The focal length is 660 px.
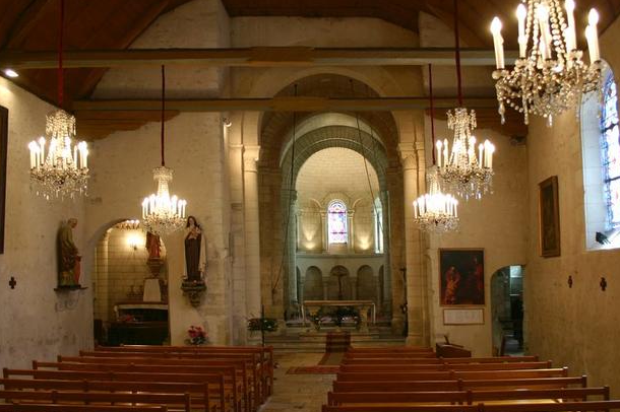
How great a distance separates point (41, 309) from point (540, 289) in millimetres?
9560

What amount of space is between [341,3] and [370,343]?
29.2 feet

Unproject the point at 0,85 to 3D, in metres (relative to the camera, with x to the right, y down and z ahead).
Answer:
(-5.13, -2.00, 10.94)

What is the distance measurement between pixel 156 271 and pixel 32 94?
7.63 metres

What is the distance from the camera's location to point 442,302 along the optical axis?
14.2 meters

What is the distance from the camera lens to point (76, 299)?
13439 millimetres

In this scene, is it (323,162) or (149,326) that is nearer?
(149,326)

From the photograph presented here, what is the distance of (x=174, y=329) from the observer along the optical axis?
14.1m

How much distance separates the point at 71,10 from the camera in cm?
1160

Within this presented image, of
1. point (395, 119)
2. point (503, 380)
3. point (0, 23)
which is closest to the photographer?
point (503, 380)

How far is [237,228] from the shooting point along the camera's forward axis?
16.7 metres

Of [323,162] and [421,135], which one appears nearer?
[421,135]

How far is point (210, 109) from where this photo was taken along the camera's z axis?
1375cm

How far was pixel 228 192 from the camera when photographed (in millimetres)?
15294

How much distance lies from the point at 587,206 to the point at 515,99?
4.13 meters

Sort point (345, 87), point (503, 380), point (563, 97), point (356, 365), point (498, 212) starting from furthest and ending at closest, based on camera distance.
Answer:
1. point (345, 87)
2. point (498, 212)
3. point (356, 365)
4. point (503, 380)
5. point (563, 97)

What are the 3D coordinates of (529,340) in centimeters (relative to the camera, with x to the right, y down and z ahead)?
(461, 284, 1386)

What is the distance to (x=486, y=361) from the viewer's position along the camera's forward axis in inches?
345

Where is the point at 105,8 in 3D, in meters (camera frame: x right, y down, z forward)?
(-3.85, -3.72, 12.44)

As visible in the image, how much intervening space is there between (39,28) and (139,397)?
24.7 feet

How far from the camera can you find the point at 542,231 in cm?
1284

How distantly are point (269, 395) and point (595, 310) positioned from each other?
5.44 meters

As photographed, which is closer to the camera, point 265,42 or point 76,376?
point 76,376
